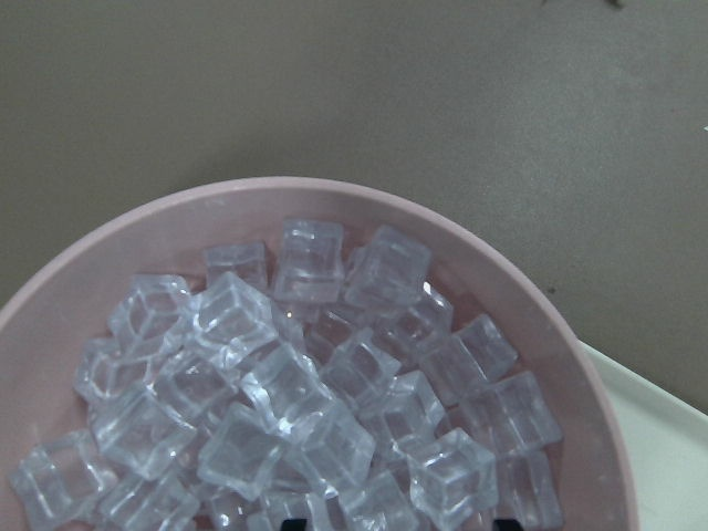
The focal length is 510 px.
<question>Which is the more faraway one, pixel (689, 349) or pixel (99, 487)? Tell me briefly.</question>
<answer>pixel (689, 349)</answer>
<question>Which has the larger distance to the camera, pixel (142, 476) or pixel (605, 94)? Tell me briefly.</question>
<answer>Pixel (605, 94), by depth.</answer>
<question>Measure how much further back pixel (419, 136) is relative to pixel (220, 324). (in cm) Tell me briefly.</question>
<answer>by 8.6 centimeters</answer>
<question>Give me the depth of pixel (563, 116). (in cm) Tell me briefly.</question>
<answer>Maybe 27.0 centimeters.</answer>
